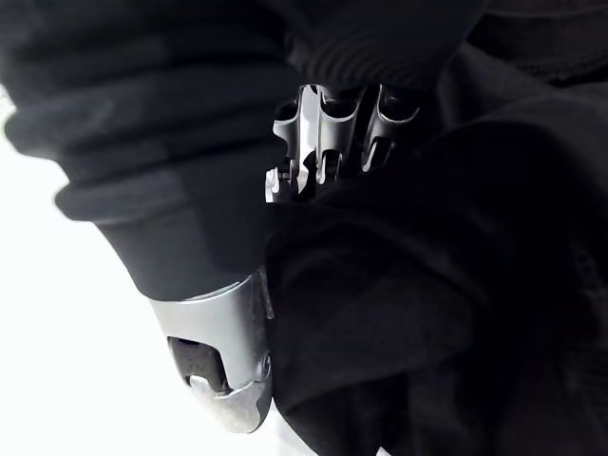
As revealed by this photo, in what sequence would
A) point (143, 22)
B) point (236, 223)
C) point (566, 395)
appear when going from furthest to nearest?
1. point (566, 395)
2. point (236, 223)
3. point (143, 22)

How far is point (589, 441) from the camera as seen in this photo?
0.254 feet

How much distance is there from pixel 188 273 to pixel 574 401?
11.6 centimetres

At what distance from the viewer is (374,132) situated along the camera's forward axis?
99 mm

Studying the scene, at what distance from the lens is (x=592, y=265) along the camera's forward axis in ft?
0.26

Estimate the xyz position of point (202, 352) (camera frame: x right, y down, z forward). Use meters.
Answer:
(-0.023, 0.029, 0.071)

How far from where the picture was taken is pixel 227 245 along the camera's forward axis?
0.203 ft

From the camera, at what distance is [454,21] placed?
0.06 meters

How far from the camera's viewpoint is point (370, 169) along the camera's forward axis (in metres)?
0.10

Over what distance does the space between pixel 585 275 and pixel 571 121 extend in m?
0.05

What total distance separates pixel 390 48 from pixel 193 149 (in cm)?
5.0

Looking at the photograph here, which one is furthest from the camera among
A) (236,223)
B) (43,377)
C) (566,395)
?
(43,377)

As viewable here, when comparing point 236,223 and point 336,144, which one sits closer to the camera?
point 236,223

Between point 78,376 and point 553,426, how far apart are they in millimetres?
195

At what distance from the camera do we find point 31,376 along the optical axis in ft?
0.45

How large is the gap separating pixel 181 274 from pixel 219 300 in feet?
0.04

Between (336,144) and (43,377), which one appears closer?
(336,144)

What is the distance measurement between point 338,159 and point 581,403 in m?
0.11

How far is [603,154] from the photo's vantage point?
77mm

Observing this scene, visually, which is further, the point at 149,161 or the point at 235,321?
the point at 235,321

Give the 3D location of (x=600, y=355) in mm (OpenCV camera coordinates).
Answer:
(86, 33, 78)

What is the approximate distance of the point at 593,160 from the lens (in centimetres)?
7.9

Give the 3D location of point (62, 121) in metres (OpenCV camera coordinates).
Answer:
(-0.035, -0.017, 0.042)
